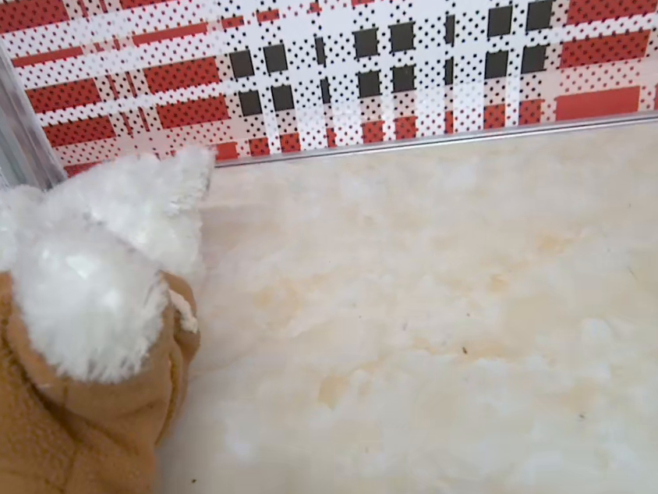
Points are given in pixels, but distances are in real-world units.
Input: Report the point-to-point distance between the point at (380, 79) and the point at (22, 228). A rough figure will do.
Output: around 343mm
Input: Report the point-to-point distance between the point at (627, 362) and the point at (606, 312). A rough figure will do.
Output: around 33mm
Input: Report the point-to-point distance between the point at (303, 186) and the point at (257, 258). A rough figure will do.
Output: around 90mm
Input: At what distance from the camera does the point at (90, 8) appear? A rough figure will do.
Output: around 450mm
Input: camera to the point at (606, 312) distance pls
A rough figure will do.
Output: around 287mm
Input: The point at (627, 362) or the point at (303, 186): which one is nearer the camera?
Output: the point at (627, 362)
Input: Which one is farther, camera-wise: the point at (380, 79) or the point at (257, 258)?
Output: the point at (380, 79)
Input: From the camera, how far is the point at (22, 228)? A rough figure will do.
Output: around 234mm
